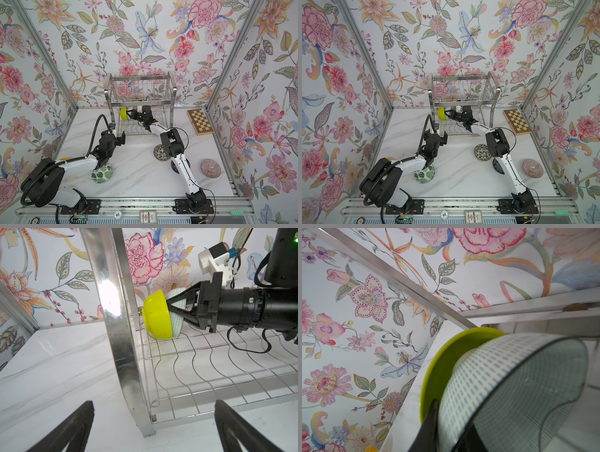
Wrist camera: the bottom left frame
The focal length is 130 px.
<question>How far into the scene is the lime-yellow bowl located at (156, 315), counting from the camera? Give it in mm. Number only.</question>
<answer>250</answer>
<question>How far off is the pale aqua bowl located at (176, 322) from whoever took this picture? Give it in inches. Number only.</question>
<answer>10</answer>
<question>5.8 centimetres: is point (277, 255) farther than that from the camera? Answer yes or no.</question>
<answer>yes</answer>
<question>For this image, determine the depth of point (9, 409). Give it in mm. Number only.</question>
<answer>278</answer>
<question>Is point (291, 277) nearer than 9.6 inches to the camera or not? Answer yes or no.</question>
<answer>yes</answer>
